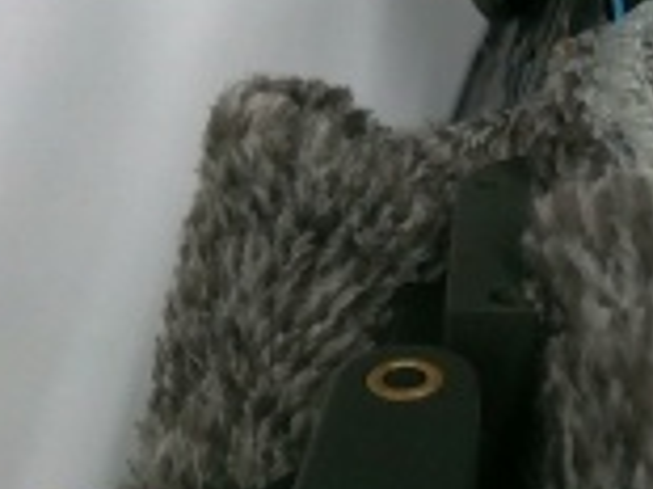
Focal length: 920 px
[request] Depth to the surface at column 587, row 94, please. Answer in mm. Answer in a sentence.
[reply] Relative to the camera, the surface at column 587, row 94 sits at a depth of 82 mm.
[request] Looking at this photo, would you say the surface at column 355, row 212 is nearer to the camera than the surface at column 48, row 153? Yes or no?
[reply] yes
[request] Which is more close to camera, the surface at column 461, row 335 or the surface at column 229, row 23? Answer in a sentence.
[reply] Between the surface at column 461, row 335 and the surface at column 229, row 23, the one that comes first in depth is the surface at column 461, row 335.
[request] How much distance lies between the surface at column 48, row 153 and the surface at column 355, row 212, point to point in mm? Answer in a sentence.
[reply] The vector from the surface at column 48, row 153 to the surface at column 355, row 212 has a length of 122 mm.
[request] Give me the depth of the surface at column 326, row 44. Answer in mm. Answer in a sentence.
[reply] The camera sees the surface at column 326, row 44 at a depth of 202 mm.
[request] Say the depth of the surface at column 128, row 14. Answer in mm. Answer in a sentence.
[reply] Seen from the camera, the surface at column 128, row 14 lies at a depth of 207 mm.
